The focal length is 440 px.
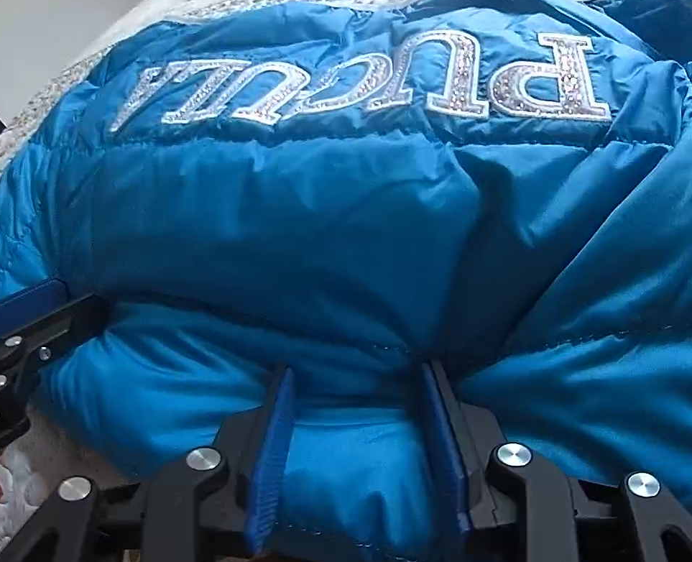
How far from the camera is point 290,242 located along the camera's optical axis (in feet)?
0.41

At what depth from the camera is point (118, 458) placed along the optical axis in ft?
0.39

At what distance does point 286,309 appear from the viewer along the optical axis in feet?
0.42

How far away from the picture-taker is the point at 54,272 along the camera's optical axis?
19.0 cm

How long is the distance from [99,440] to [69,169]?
0.14 meters

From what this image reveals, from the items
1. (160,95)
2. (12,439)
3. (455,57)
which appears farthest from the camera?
(160,95)

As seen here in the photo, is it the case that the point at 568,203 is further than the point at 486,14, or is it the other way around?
the point at 486,14

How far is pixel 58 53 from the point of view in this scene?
106.3 cm

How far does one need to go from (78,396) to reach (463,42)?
185 mm

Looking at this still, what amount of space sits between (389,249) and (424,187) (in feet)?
0.06

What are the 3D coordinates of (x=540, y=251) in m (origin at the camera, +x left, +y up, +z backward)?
(-0.049, 0.007, -0.105)

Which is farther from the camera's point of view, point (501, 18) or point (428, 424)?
point (501, 18)

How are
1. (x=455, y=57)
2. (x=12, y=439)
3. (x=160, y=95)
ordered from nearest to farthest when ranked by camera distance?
(x=12, y=439), (x=455, y=57), (x=160, y=95)

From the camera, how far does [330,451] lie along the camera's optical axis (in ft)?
0.35

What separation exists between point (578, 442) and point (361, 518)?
54mm

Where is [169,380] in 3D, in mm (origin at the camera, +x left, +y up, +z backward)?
(54, -31, -126)

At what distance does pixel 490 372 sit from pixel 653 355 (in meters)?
0.04

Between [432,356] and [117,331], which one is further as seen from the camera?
[117,331]

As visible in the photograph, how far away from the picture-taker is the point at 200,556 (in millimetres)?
55

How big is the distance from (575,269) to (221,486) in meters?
0.09

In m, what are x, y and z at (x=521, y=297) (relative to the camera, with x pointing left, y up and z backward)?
(-0.046, -0.005, -0.109)

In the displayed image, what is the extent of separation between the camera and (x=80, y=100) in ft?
0.77

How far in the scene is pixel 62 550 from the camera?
0.05 metres
